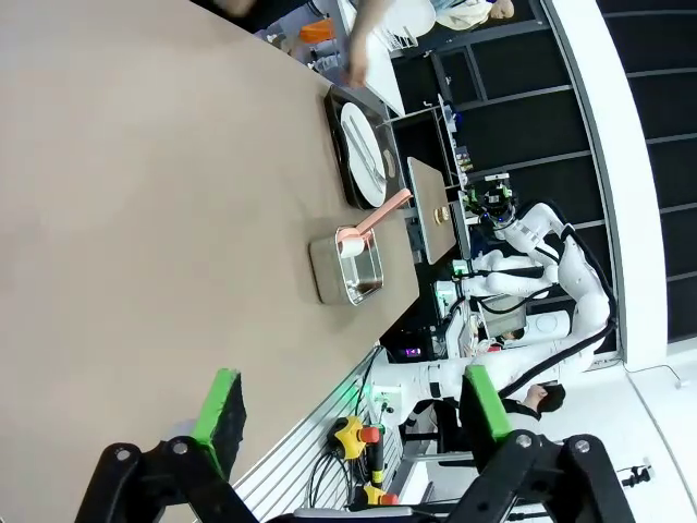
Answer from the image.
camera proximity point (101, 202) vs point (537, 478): point (537, 478)
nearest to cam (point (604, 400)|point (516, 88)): point (604, 400)
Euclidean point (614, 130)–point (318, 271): 4.654 m
